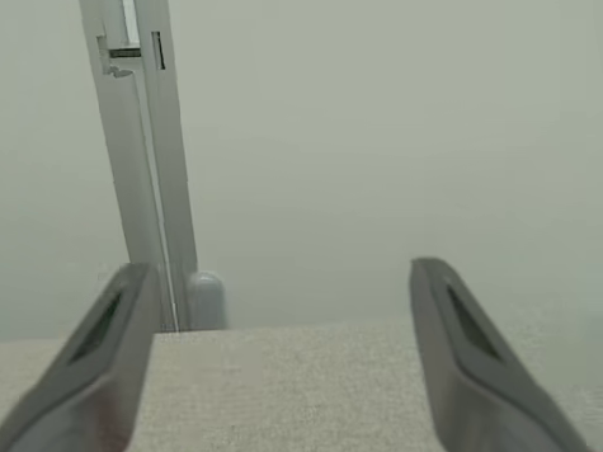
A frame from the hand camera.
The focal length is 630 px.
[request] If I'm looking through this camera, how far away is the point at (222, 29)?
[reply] 57.6 cm.
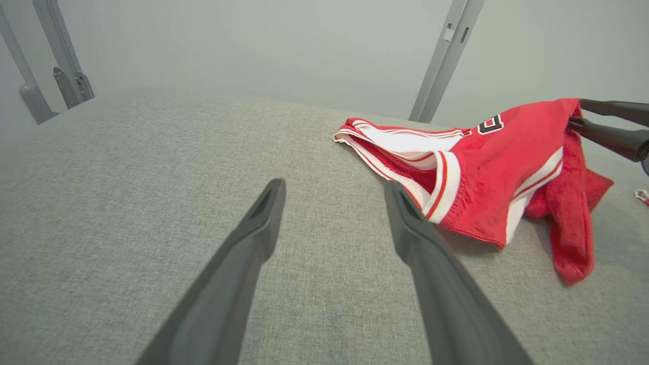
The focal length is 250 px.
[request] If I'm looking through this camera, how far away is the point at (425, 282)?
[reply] 6.9 cm.
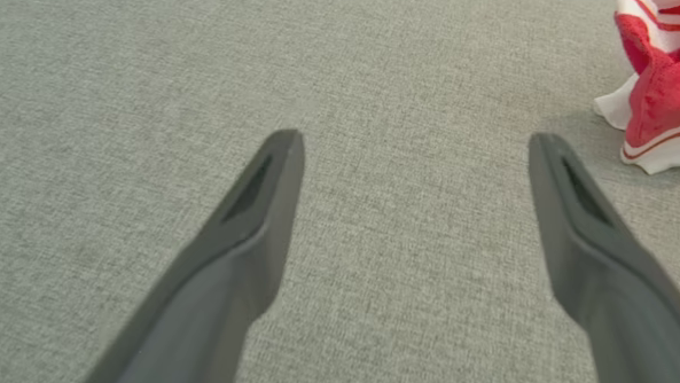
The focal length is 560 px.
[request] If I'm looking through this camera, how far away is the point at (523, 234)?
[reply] 21.3 cm.
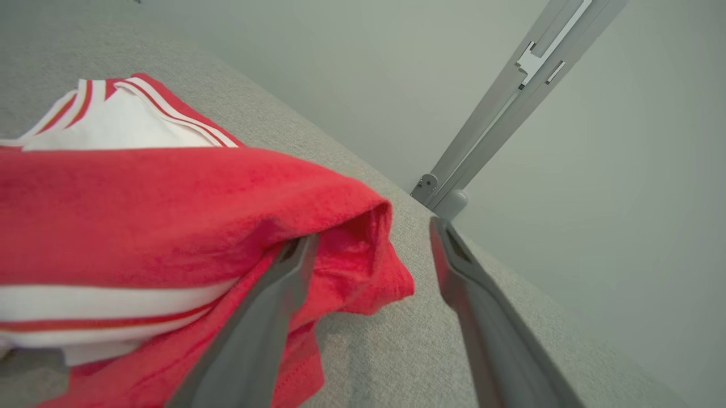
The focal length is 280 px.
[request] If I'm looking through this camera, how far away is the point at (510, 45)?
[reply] 39.5 cm.
